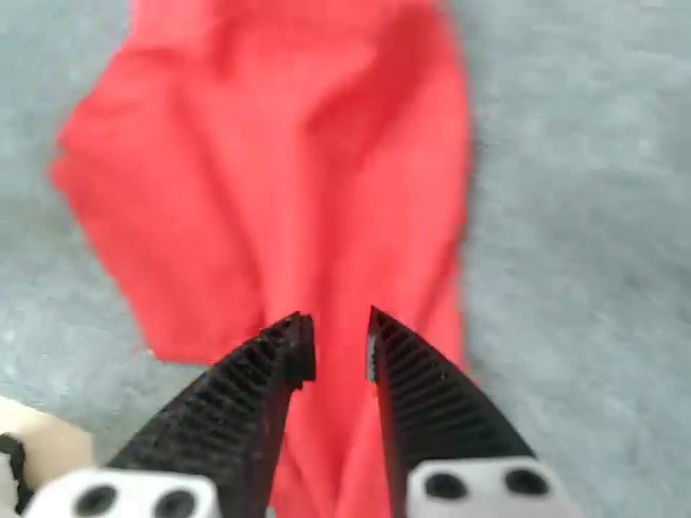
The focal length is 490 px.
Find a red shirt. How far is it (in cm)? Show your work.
Pixel: (281, 163)
Opposite edges: (100, 259), (459, 259)
Size in pixels = 459 − 100 = 359 px
Actual size ≈ 17.9 cm
Distance from the camera = focal length × actual size / size in pixels = 490 × 17.9 / 359 = 24.4 cm
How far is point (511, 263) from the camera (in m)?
0.225
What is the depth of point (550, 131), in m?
0.214
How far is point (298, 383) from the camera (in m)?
0.127
